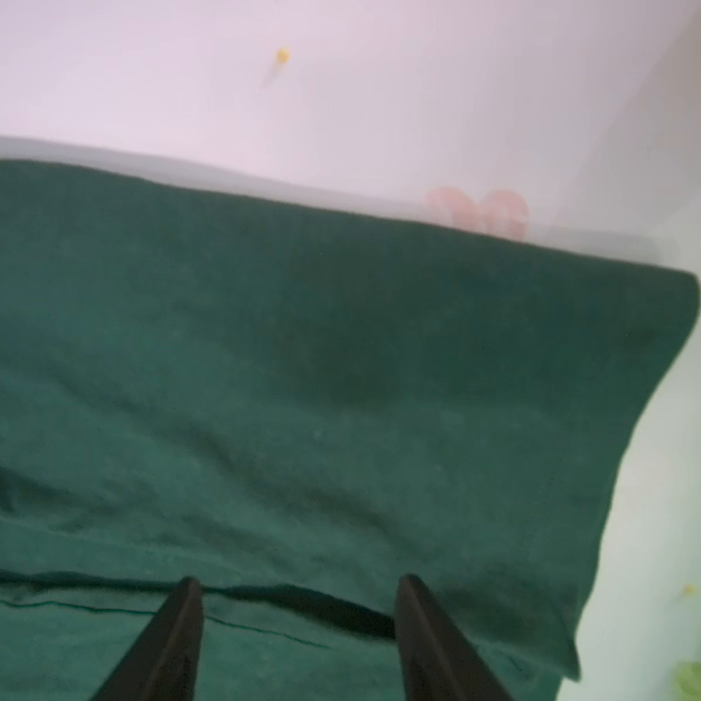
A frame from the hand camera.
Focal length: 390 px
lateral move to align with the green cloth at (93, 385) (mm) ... left: 82
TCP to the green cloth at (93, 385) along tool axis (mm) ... 71
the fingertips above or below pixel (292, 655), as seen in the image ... above
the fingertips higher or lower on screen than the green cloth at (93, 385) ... lower
